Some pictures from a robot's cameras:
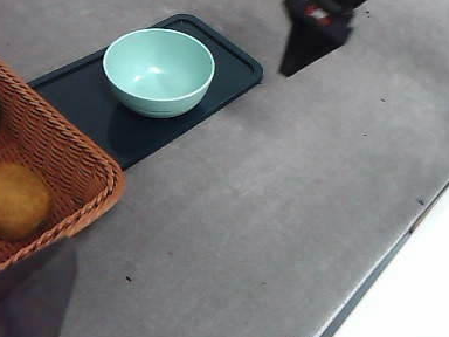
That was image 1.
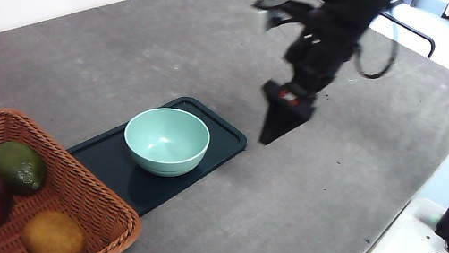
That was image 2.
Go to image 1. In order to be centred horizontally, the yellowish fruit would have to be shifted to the right.
